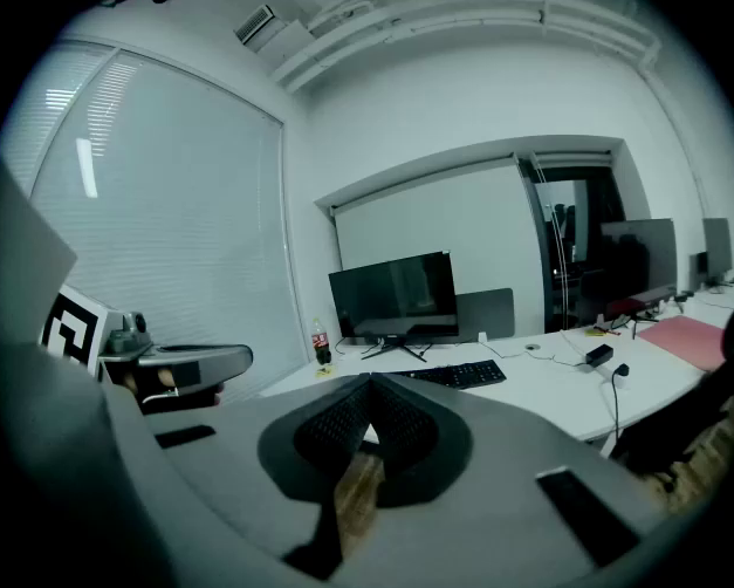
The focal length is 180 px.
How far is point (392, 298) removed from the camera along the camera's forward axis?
32.02 inches

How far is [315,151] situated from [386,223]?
85.1cm

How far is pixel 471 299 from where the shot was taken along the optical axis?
755mm

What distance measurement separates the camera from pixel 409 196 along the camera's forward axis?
1033 mm

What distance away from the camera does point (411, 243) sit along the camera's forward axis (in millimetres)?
1065

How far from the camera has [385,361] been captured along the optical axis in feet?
2.70

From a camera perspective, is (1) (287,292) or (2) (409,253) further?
(2) (409,253)

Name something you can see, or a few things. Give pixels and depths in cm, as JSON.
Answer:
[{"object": "keyboard", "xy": [455, 373], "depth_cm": 55.4}]

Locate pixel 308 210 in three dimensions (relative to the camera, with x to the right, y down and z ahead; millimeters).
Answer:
(-408, -579, 1134)

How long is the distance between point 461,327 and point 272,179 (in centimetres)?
137.0

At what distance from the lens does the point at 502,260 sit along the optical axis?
83.2 cm

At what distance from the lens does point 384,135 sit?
35.36 inches

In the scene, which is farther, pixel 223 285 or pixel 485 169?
pixel 485 169

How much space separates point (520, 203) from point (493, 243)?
0.29 meters

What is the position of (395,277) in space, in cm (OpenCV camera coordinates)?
(12.6, -7.6, 78.6)

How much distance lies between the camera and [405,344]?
96.1 cm

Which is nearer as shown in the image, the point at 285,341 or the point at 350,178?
the point at 285,341

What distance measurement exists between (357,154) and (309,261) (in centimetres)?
79.1
